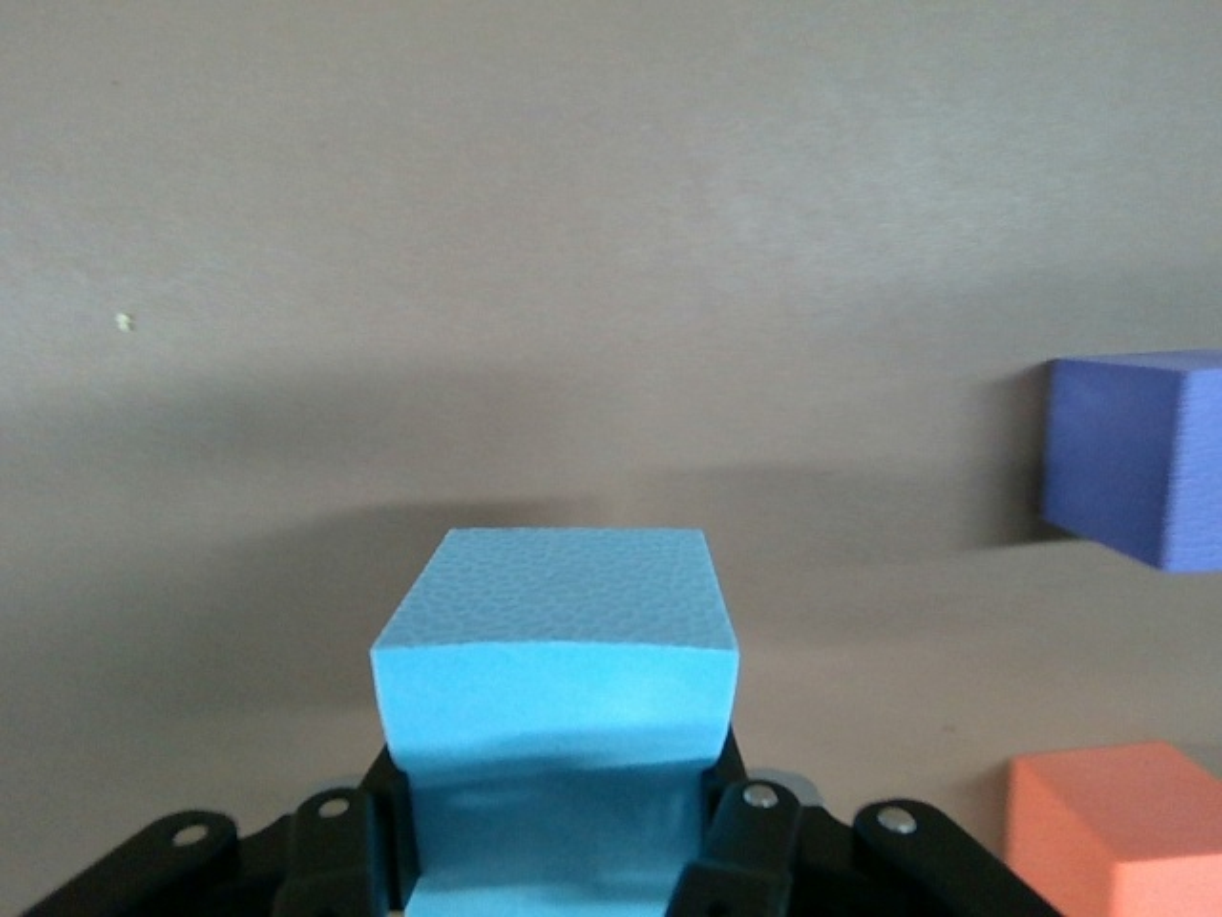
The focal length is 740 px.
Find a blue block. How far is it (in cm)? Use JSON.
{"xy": [1135, 419], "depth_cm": 21.9}
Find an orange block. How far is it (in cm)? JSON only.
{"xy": [1114, 830], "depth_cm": 25.4}
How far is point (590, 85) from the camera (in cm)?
23.4
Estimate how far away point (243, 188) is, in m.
0.234
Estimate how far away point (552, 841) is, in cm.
12.8
